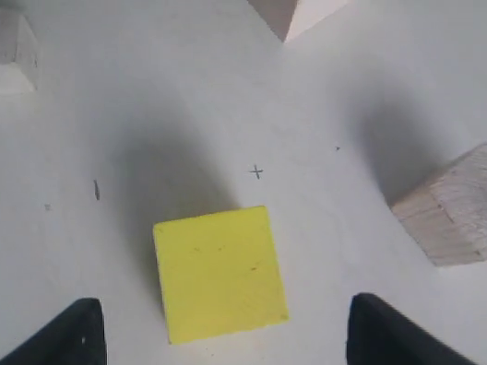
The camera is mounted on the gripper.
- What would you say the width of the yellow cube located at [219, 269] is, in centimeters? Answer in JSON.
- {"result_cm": 5.9}
